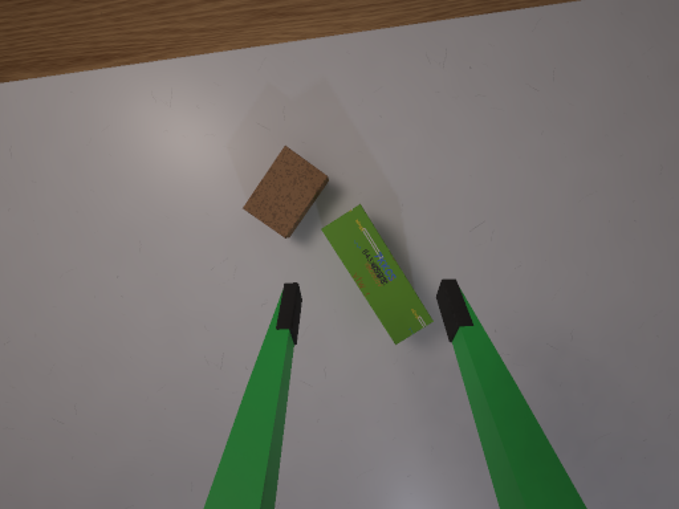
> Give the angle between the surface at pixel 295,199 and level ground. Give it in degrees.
0
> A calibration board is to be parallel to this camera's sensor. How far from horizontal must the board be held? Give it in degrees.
5
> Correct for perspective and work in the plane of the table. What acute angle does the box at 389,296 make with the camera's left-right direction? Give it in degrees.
57
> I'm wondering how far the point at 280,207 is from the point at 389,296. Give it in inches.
5.3
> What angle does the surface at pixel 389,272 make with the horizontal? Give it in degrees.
0
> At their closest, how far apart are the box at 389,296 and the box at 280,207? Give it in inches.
0.9
